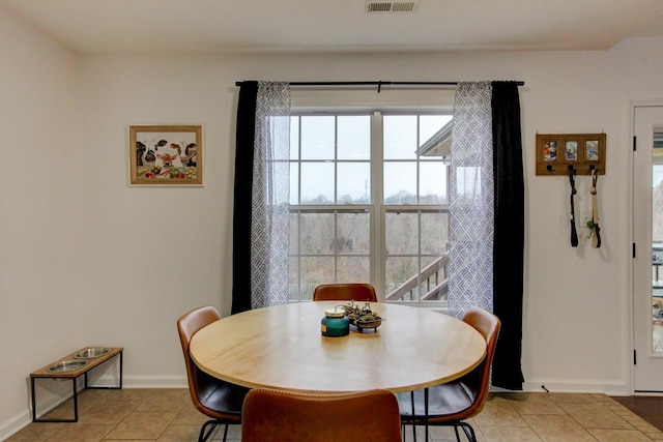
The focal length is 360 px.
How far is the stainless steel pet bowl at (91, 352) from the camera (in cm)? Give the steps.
Edge pixels: (74, 354), (110, 351)
Real size ~ 27.1 cm
Size in the image = sqrt((110 - 74)**2 + (354 - 351)**2) = 36 px
Distance from the camera = focal length * real size / size in the image = 360 * 27.1 / 36 = 271.0 cm
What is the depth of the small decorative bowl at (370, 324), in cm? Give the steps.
Edge pixels: (354, 325), (381, 322)
Real size ~ 12.6 cm
Size in the image = sqrt((381 - 354)**2 + (325 - 322)**2) = 27 px
Distance from the camera = focal length * real size / size in the image = 360 * 12.6 / 27 = 168.0 cm
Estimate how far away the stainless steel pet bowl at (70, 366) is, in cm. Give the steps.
Edge pixels: (48, 369), (87, 362)
Real size ~ 27.9 cm
Size in the image = sqrt((87 - 48)**2 + (369 - 362)**2) = 40 px
Distance from the camera = focal length * real size / size in the image = 360 * 27.9 / 40 = 251.1 cm
